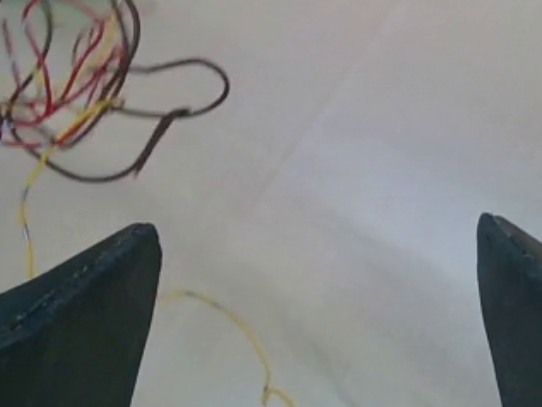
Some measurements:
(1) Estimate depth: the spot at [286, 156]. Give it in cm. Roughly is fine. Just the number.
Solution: 36
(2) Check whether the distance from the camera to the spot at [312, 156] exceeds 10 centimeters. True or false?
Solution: True.
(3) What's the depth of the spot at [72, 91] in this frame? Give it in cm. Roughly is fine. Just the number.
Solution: 48
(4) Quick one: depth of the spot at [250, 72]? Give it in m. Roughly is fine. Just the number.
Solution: 0.39
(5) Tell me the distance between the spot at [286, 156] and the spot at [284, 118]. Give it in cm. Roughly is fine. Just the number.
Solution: 2
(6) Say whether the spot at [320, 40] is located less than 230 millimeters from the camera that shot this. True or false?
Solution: False.
